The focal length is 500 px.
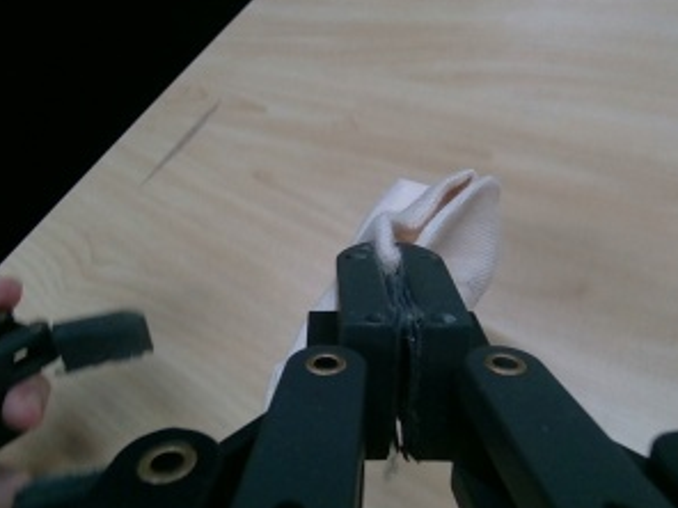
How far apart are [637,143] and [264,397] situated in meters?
0.224

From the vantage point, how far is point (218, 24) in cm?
51.9

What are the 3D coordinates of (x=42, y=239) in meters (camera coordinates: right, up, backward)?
(-0.227, 0.011, -0.383)

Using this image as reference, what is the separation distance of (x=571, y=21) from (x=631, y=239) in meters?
0.166

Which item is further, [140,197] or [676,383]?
[140,197]

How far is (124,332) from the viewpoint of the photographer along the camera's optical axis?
0.231 metres

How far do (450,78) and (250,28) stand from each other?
21.8cm

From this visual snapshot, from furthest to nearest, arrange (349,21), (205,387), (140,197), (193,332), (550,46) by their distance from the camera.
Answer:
(349,21) > (140,197) > (550,46) > (193,332) > (205,387)

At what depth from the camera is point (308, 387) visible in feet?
0.212

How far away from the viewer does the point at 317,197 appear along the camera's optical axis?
0.303m

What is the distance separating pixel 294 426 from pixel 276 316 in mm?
211

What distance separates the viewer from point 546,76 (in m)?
0.291

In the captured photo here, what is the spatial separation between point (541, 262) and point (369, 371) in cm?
17.7

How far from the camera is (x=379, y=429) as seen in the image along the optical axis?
3.03 inches

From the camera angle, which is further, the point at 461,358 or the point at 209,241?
the point at 209,241

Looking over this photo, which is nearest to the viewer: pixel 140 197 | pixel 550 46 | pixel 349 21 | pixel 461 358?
pixel 461 358

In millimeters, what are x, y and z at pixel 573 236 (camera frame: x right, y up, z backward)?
(110, 8, -231)

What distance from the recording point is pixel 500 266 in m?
0.236

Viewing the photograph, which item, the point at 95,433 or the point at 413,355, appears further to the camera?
the point at 95,433

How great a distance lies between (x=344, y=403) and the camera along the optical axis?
0.203 feet

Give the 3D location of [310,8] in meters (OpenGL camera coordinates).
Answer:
(-0.025, 0.213, -0.432)

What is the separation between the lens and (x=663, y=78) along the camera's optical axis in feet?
0.858
